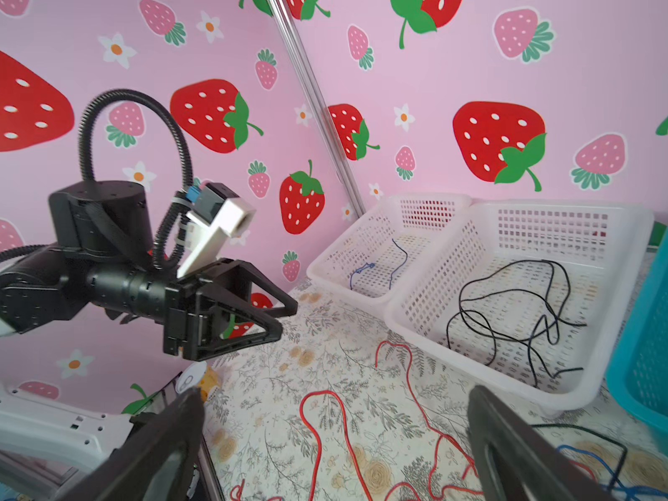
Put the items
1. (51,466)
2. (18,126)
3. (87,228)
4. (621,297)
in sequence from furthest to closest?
(51,466)
(18,126)
(621,297)
(87,228)

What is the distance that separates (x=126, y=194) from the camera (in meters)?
0.249

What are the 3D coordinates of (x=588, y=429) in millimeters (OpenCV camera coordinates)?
(297, 195, 328)

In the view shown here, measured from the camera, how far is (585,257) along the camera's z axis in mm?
479

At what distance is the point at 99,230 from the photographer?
240mm

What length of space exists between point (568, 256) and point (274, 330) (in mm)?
534

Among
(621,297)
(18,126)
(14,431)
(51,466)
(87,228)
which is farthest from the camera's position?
(51,466)

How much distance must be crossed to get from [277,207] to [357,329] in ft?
1.421

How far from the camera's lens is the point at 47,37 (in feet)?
1.708

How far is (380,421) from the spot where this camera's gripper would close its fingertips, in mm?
401

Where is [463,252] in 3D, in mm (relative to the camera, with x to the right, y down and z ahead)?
(259, 3, 561)

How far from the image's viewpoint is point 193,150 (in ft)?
2.277

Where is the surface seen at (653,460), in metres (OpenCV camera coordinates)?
(0.329, 0.201, 0.289)

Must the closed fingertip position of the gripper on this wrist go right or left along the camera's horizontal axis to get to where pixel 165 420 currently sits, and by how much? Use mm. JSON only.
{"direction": "left", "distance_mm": 48}

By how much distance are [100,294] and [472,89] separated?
0.665 m

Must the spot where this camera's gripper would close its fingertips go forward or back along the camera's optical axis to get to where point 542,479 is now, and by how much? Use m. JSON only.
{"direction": "back", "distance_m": 0.033}

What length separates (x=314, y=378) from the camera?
0.558m

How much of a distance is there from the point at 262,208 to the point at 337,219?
0.278m

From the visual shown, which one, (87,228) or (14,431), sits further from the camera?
(14,431)

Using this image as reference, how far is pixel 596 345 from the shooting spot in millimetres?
294

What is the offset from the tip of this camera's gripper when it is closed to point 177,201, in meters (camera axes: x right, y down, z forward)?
(-0.146, -0.091, 0.163)

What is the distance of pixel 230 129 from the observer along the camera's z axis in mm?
738

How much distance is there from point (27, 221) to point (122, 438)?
446mm

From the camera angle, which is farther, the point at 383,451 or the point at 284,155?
the point at 284,155

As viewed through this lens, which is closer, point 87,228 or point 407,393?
point 87,228

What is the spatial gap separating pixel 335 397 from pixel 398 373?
0.395 feet

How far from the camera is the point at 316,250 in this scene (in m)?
0.961
